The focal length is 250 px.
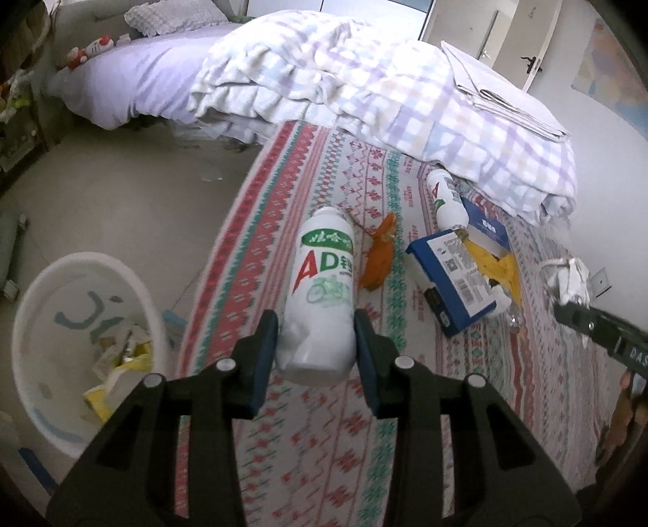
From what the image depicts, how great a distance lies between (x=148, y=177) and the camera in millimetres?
626

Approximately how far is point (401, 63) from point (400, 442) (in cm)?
41.9

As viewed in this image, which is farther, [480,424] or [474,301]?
[474,301]

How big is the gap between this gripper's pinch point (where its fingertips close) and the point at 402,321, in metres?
0.09

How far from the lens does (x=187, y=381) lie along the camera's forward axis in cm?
6.9

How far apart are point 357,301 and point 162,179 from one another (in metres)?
0.71

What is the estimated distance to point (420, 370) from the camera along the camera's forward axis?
2.82 inches

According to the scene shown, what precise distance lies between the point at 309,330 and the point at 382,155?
0.28 meters

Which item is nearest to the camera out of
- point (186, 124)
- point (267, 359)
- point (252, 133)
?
point (267, 359)

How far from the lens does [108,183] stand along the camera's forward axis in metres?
0.58

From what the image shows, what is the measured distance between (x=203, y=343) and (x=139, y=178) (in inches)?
28.74

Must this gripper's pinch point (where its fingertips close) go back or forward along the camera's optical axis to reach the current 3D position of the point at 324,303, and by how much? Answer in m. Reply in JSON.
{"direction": "back", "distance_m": 0.027}

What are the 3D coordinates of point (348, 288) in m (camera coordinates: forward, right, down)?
(0.115, 0.016, 0.016)

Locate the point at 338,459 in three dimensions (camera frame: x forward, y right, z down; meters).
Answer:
(0.117, 0.015, 0.129)

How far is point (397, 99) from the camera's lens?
0.26 metres

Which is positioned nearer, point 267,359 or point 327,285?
point 267,359

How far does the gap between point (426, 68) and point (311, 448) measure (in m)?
0.44

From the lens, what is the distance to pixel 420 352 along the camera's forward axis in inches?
6.76

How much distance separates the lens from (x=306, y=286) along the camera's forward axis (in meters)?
0.11

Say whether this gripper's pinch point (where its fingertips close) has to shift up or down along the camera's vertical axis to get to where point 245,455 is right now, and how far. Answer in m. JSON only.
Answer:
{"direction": "down", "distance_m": 0.085}

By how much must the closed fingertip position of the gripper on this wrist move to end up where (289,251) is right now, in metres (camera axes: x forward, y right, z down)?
(0.070, -0.020, -0.038)

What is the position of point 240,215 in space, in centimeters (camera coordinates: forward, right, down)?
(21.3, -6.6, -3.5)

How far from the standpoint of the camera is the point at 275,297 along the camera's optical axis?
17.5 centimetres

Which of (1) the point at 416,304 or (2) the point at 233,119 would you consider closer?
(1) the point at 416,304

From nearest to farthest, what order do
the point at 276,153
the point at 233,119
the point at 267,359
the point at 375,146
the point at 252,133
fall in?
1. the point at 267,359
2. the point at 276,153
3. the point at 375,146
4. the point at 233,119
5. the point at 252,133

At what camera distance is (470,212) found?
24.8cm

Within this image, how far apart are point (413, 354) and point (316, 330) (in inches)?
4.57
